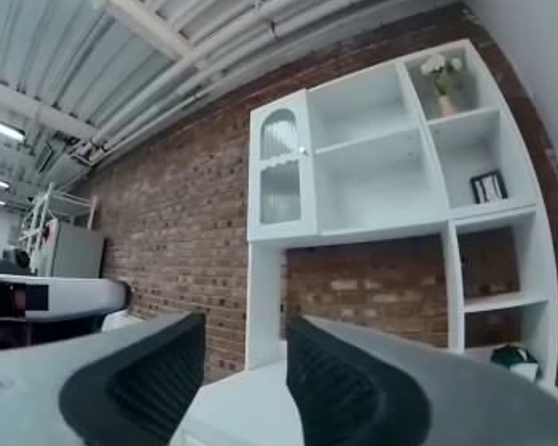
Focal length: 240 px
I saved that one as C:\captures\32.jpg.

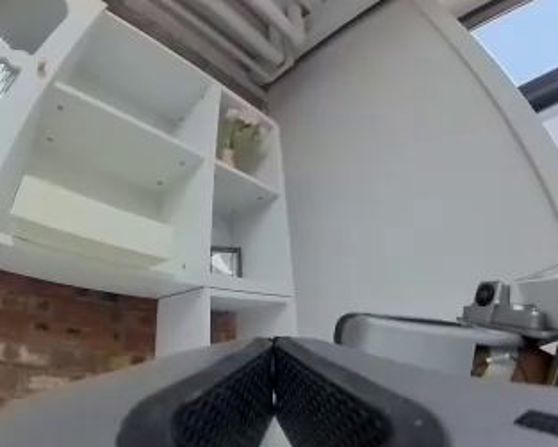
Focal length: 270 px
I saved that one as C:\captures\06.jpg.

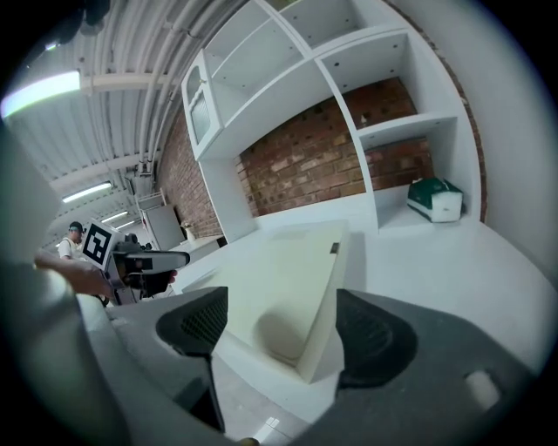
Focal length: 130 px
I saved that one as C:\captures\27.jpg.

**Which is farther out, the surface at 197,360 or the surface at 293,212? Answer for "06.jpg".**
That's the surface at 293,212.

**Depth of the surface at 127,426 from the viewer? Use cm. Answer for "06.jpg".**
It's 5 cm away.

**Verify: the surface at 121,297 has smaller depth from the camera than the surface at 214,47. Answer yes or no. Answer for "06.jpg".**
yes

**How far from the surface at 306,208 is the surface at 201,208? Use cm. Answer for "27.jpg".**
About 142 cm apart.

